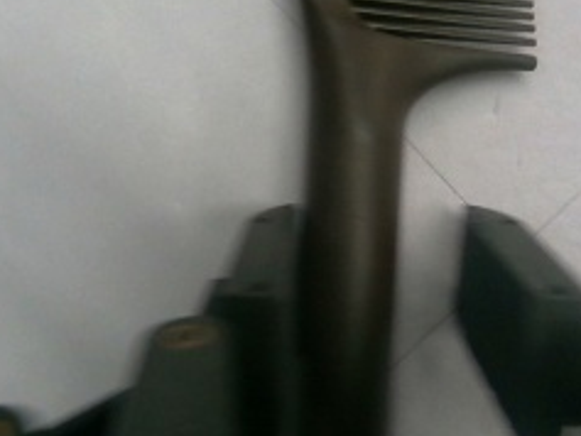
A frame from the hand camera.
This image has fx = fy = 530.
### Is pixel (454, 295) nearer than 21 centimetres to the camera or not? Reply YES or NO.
YES

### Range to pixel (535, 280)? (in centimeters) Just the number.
6.9

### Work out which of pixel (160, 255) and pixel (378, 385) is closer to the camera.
pixel (378, 385)

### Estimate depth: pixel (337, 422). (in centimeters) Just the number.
8.7

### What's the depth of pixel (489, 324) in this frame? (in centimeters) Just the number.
7.9

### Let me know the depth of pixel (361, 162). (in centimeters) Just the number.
8.7

